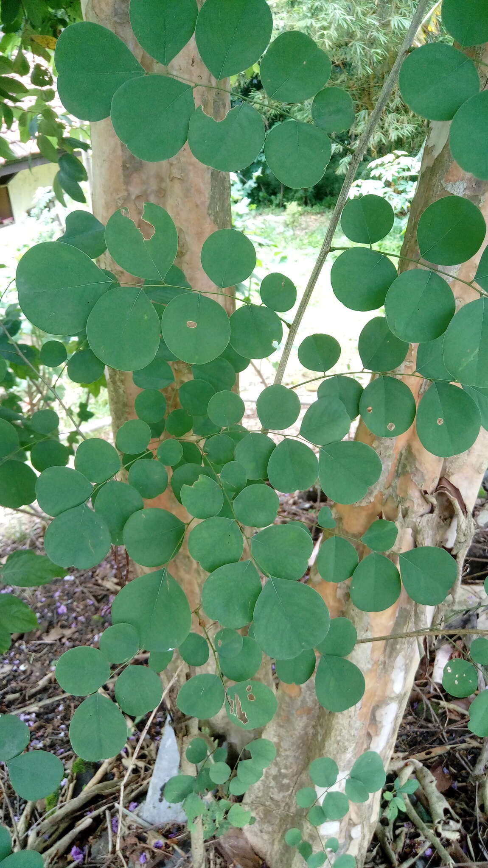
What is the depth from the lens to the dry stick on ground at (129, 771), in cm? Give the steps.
Opposite edges: (181, 664), (124, 867)
True span across the view ≈ 34.4 cm
Apparent span = sqrt((181 - 124)^2 + (867 - 664)^2) = 211 px
Focal length ≈ 540 px
Depth = focal length * true span / apparent span = 540 * 34.4 / 211 = 88.0 cm
